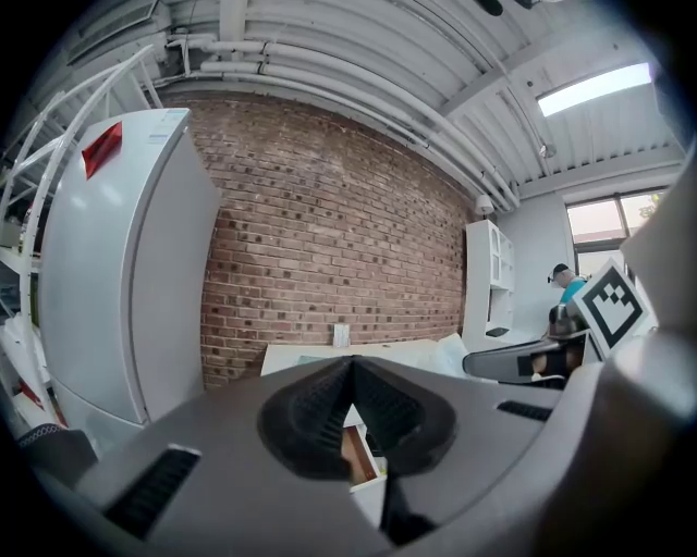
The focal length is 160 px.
Report the depth value at point (472, 153). I need it in centimeters. Just the number.
Answer: 115.9
How far from the camera would you say point (258, 237) is? I need it in centimeters. Just the number.
Answer: 80.6
Estimate the true distance between point (461, 250) and point (339, 186). I need it in centimeters. Just the number.
Answer: 141.5
Is the separation between point (228, 254) and the camera under 100cm? Return a boolean.
Answer: true
How far is point (468, 332) from me, looking through this camera? I need it in centimeters. Just the number.
Answer: 140.1
Which is farther from the spot the photo was taken from, point (300, 248) or point (461, 250)?
Answer: point (461, 250)
Depth of point (339, 186) from the viewer? I need it in centimeters. Just the number.
Answer: 100.1
